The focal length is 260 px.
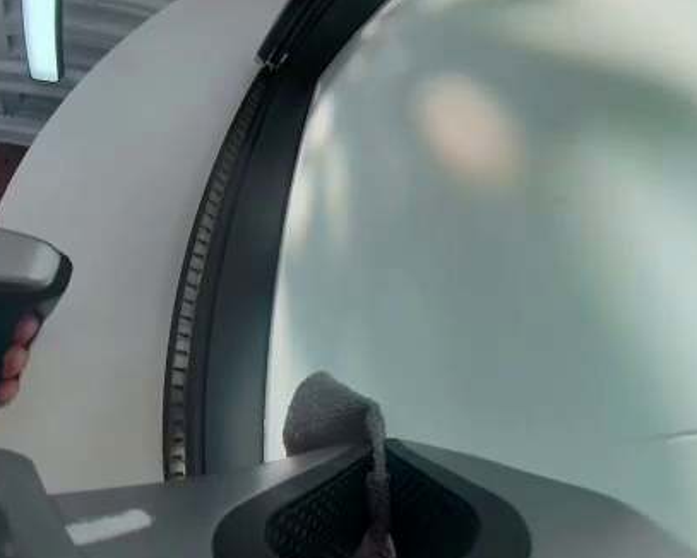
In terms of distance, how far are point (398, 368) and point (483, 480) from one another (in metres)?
0.056

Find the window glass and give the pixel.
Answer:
(613,194)

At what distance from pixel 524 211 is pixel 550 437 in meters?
0.072

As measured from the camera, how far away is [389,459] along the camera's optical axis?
0.085 m

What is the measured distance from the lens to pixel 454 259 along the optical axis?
0.312 ft

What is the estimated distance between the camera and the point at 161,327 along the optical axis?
0.894ft

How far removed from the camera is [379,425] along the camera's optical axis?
9.9cm

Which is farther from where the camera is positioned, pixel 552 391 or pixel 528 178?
pixel 528 178

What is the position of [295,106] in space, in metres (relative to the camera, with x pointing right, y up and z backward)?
(-0.084, 0.258, -0.361)

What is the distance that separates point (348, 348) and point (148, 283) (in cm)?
28.2

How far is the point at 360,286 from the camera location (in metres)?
0.143

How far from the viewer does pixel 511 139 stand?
85 millimetres

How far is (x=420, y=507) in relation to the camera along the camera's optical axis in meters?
0.066

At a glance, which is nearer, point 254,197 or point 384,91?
point 384,91

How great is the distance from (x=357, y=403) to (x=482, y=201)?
0.102 meters

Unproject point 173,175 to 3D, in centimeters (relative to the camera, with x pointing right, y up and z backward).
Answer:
(-24.5, 14.9, -33.0)

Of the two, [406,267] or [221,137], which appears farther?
[221,137]

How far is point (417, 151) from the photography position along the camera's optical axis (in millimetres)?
131
